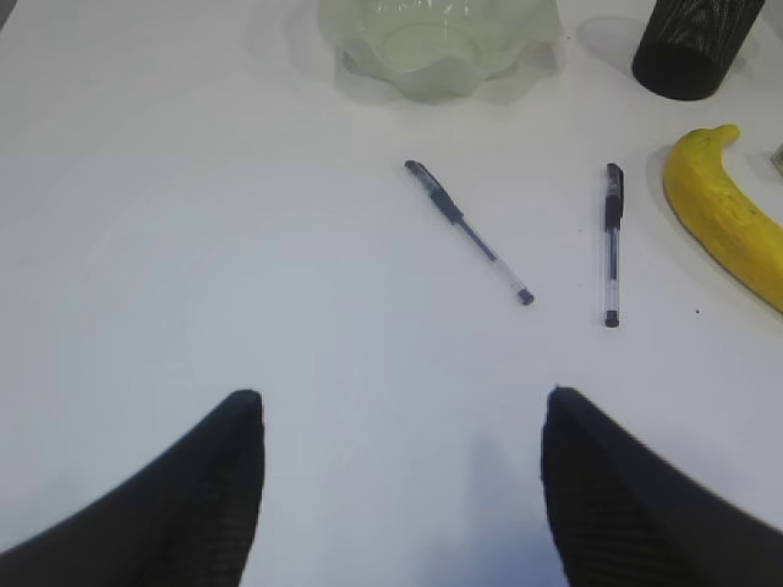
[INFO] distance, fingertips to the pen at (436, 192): 34.8 cm
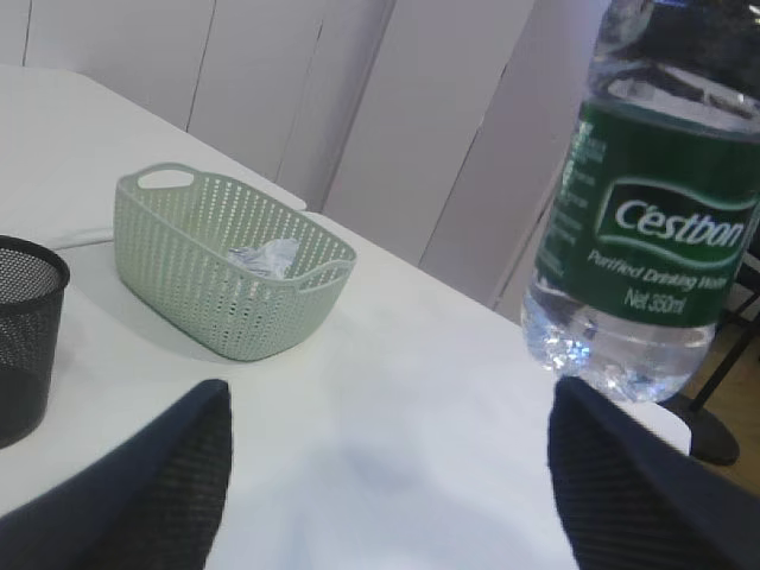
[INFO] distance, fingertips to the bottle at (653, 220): 9.0 cm
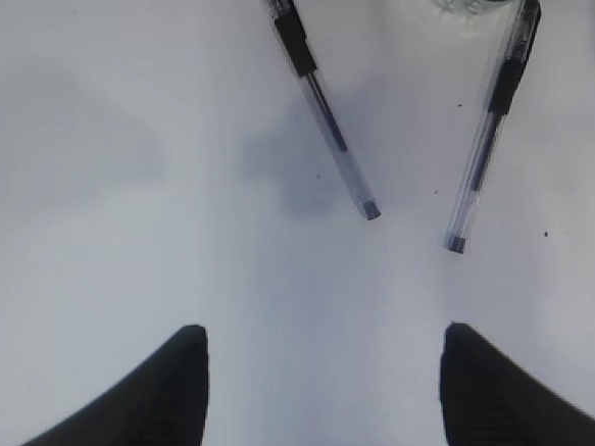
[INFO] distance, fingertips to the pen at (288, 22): 18.9 cm
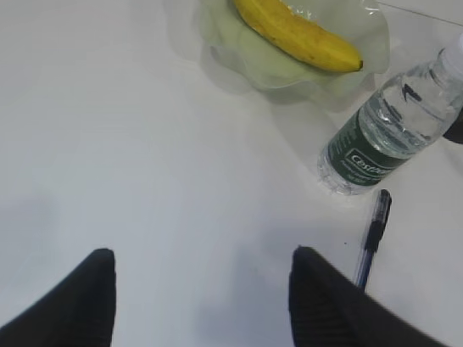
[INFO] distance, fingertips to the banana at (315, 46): 38.8 cm
